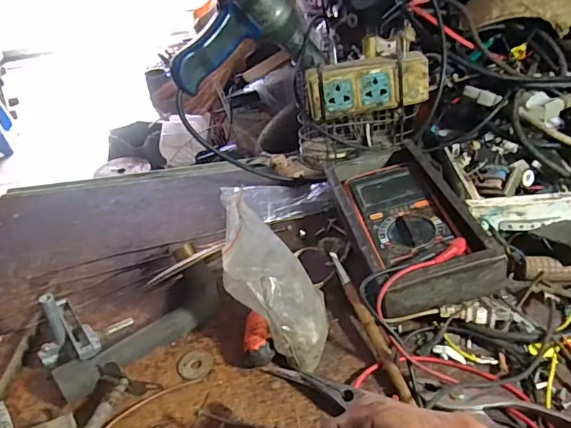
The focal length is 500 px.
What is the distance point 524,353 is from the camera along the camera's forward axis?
391mm

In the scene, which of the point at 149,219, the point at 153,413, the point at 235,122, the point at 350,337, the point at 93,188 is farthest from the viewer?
the point at 235,122

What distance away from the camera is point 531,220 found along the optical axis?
502 mm

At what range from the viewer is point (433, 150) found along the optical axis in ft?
1.977

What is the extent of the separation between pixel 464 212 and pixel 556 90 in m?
0.244

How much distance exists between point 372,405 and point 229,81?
198.3 cm

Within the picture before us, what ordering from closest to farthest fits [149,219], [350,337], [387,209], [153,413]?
[153,413] < [350,337] < [387,209] < [149,219]

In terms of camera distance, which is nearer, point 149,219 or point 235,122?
point 149,219

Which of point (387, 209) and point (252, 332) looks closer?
point (252, 332)

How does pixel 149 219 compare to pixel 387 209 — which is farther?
pixel 149 219

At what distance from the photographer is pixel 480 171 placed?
539 mm

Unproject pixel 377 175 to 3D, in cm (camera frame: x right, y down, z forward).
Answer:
(10.2, -4.3, 55.2)

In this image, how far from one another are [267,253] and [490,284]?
0.644 feet

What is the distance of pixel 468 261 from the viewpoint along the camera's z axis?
0.402 meters

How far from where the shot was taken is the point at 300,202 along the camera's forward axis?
22.71 inches

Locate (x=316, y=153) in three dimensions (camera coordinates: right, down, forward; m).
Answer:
(0.040, -0.079, 0.654)

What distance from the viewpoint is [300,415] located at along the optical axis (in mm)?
369

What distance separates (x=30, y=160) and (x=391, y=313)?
2.621 metres

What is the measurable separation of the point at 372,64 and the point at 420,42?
0.382 ft

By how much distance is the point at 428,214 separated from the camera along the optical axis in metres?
0.477

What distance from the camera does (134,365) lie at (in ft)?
1.352

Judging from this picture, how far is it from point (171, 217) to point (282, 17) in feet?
0.837

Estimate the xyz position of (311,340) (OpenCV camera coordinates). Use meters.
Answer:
(0.021, 0.102, 0.395)
